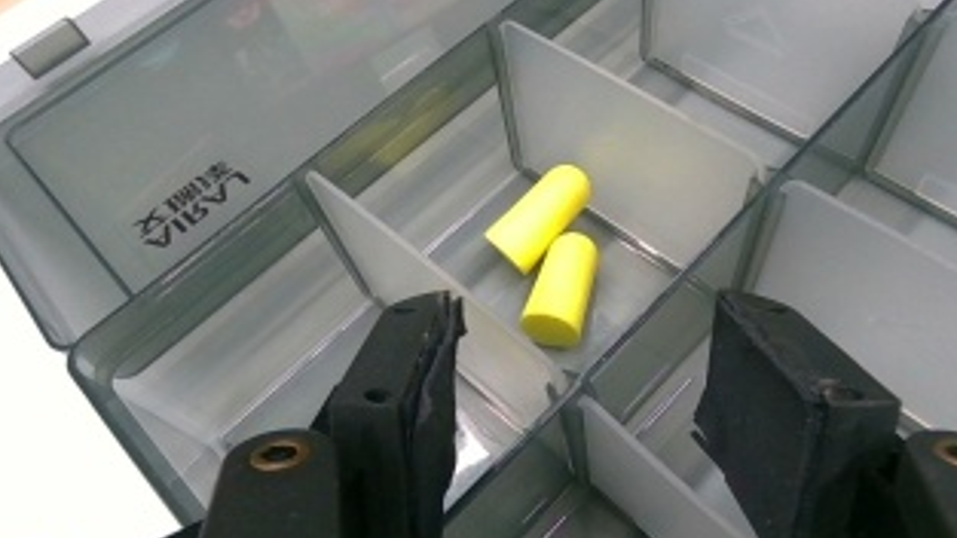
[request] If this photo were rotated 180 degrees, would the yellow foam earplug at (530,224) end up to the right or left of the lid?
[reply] left
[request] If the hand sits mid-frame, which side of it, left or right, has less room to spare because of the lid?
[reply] left
